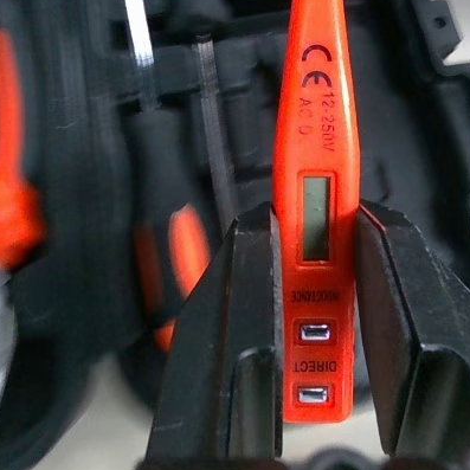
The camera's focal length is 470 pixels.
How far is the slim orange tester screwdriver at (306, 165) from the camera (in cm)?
8.7
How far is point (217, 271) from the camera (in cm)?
7.5
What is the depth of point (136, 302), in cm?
14.4
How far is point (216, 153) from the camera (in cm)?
16.1
